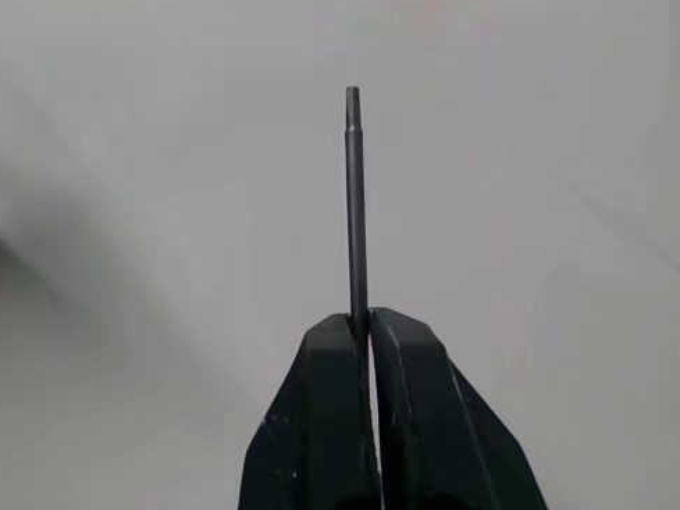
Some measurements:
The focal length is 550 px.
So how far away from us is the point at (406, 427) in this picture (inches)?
2.6 inches
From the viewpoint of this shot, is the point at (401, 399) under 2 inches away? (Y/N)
N
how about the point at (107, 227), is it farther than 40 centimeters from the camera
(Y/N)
N
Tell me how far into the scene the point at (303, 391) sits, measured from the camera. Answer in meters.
0.070 meters
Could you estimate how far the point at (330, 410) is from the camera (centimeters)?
6.5 centimeters
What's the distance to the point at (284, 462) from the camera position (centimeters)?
6.2 centimeters
